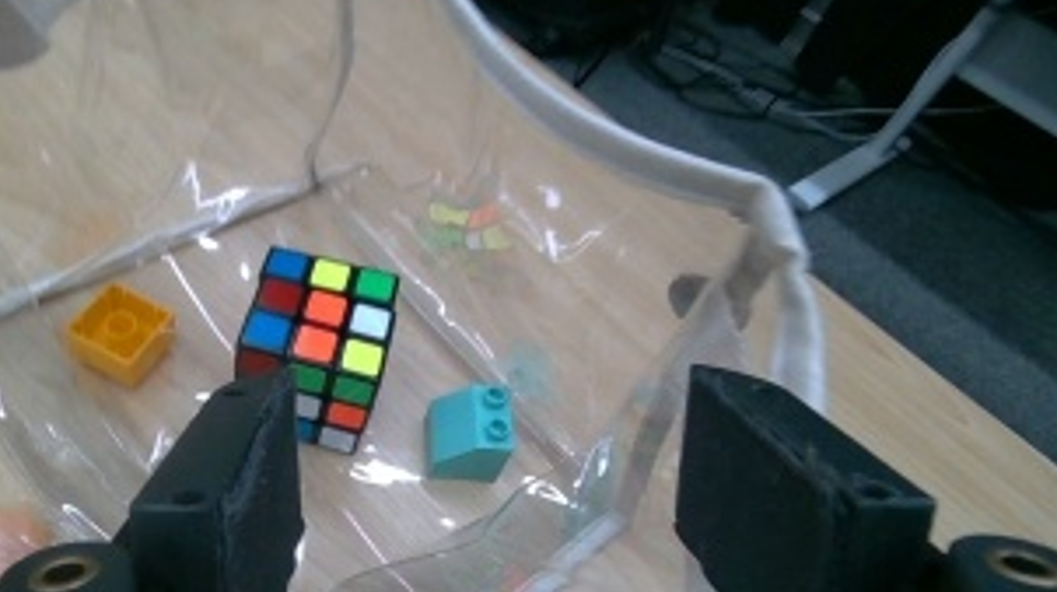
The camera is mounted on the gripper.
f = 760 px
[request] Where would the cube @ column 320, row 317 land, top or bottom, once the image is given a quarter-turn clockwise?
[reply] top
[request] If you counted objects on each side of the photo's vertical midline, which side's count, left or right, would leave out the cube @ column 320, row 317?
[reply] right
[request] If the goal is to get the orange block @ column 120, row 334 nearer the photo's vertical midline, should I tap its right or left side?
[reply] left
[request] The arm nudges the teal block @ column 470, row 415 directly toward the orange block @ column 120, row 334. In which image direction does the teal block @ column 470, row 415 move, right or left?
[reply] left
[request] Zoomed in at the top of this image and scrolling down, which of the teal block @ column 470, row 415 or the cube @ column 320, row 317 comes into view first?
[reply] the cube
